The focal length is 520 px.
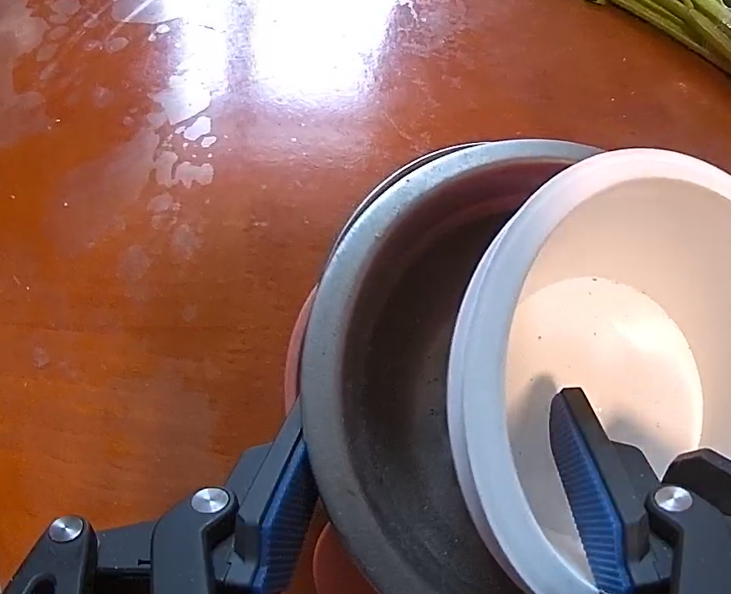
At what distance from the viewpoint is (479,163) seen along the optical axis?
0.121 metres

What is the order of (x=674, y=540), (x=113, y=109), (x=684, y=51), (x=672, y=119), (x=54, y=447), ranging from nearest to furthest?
(x=674, y=540), (x=54, y=447), (x=113, y=109), (x=672, y=119), (x=684, y=51)

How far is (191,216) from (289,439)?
12.7 centimetres

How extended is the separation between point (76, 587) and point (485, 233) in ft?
0.381

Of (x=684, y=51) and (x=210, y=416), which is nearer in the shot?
(x=210, y=416)

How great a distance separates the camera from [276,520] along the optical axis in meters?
0.081

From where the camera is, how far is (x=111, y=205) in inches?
7.64

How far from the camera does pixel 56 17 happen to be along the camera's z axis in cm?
23.9

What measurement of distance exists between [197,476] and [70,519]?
0.085m

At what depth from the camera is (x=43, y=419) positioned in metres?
0.154

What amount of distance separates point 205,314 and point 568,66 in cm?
26.8

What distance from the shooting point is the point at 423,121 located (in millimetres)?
242

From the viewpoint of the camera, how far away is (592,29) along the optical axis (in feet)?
1.051

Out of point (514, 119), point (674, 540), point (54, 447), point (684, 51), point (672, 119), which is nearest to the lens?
point (674, 540)

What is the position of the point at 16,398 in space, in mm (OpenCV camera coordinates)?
(-131, 39, 155)

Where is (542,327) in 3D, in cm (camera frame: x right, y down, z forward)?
(4.6, 0.9, 12.9)

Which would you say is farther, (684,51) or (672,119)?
(684,51)

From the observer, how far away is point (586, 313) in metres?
0.131

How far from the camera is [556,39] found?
303 millimetres

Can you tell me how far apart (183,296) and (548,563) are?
0.153m

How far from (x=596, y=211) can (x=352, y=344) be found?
63 millimetres

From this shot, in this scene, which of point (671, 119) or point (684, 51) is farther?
point (684, 51)

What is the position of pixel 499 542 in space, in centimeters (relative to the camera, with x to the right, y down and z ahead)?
(2.0, 4.1, 7.5)
